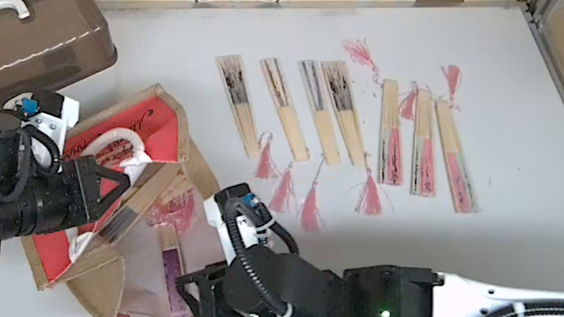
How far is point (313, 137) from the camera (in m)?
1.039
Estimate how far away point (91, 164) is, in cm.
63.9
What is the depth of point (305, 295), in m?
0.498
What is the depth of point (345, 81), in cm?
110.3
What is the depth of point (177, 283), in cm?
66.9
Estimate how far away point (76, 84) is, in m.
0.944
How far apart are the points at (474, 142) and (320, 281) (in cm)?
60.9
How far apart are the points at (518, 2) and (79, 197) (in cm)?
101.3
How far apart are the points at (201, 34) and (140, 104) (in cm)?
34.8
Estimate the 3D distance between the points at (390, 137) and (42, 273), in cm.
59.8
